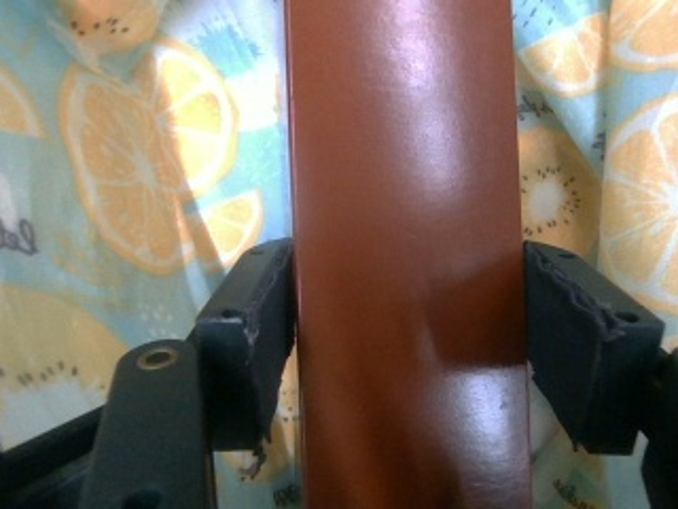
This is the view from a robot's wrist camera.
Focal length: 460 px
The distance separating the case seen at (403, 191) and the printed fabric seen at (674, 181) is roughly 65 mm.
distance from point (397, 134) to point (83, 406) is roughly 73 mm
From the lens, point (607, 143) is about 116 mm away.
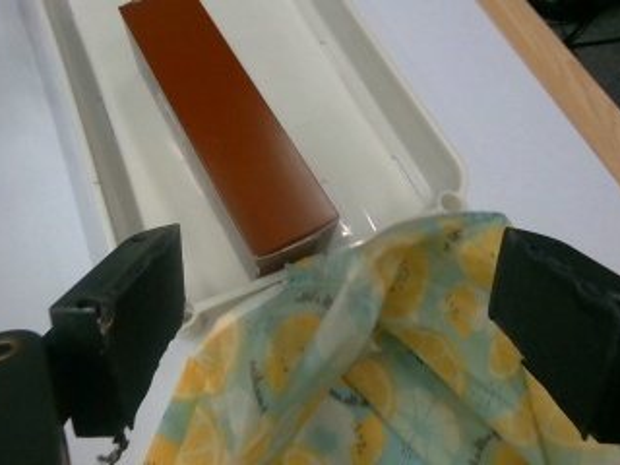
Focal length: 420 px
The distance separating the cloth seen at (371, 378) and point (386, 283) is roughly 83 mm.
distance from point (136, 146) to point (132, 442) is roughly 178 mm
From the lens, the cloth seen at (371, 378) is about 234 mm away.
